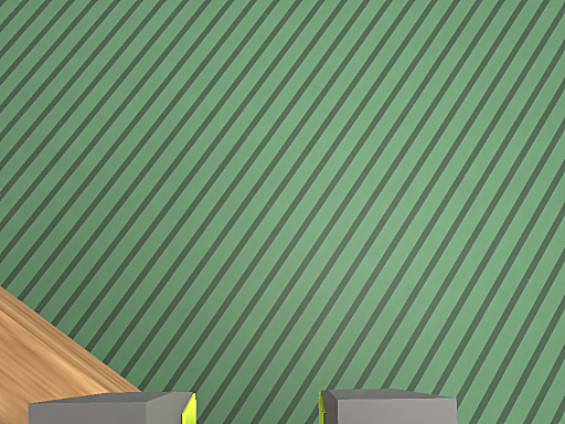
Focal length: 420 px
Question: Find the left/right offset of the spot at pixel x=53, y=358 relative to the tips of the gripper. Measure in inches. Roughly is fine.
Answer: Left 4 inches

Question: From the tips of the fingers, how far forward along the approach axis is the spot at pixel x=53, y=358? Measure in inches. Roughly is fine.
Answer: 3 inches

